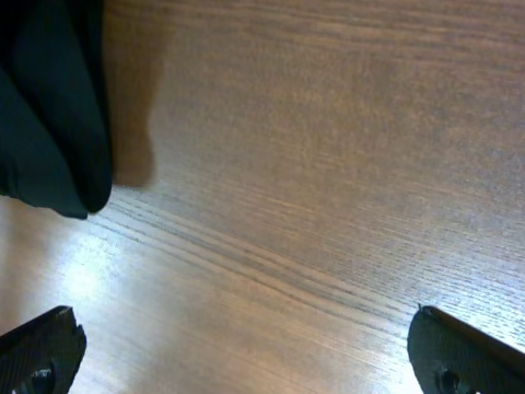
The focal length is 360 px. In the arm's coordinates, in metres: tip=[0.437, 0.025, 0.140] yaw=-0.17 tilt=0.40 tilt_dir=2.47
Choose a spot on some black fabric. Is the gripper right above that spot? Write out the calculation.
Black fabric: at (2, 122)
Spot straight below the gripper: (325, 198)
Offset right in the image ≈ -0.230 m
Offset up in the image ≈ 0.047 m
Image right, in the arm's axes = (cos(yaw), sin(yaw)) = (cos(-0.17), sin(-0.17)) = (0.986, -0.169)
Image up, in the arm's axes = (-sin(yaw), cos(yaw)) = (0.169, 0.986)
Move = offset right × image right + offset up × image up = -0.230 × (0.986, -0.169) + 0.047 × (0.169, 0.986) = (-0.219, 0.085) m
Goal = tip + move = (0.437, 0.025) + (-0.219, 0.085) = (0.218, 0.110) m
Length of the move = √((-0.219)² + 0.085²) = 0.235 m
Lined up (within 0.02 m)? 0.235 ≥ 0.02, so no
